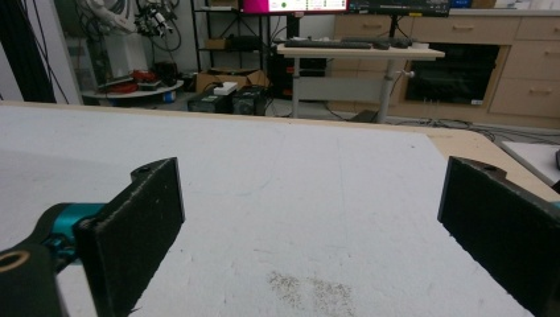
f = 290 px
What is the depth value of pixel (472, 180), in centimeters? 8.1
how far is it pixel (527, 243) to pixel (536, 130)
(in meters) 2.975
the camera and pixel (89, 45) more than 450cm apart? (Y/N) N.
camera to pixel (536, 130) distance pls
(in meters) 2.266
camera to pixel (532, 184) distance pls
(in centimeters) 31.1
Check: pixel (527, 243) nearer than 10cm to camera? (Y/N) Y.
